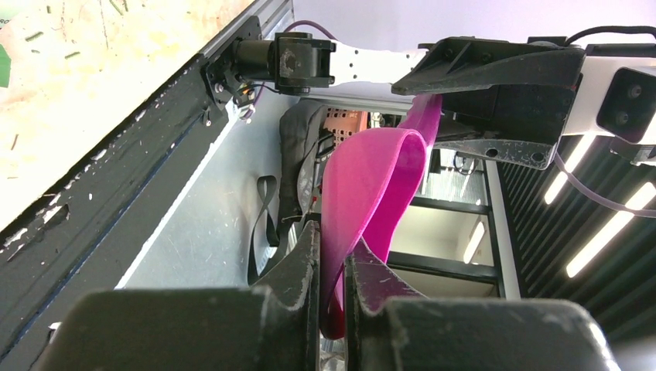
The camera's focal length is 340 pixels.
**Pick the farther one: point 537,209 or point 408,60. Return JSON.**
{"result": "point 537,209"}

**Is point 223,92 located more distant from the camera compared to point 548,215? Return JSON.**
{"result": false}

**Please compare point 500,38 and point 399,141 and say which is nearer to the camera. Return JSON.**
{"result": "point 399,141"}

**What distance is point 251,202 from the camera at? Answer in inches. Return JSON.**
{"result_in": 26.2}

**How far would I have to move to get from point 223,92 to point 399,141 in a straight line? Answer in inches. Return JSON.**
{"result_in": 16.3}

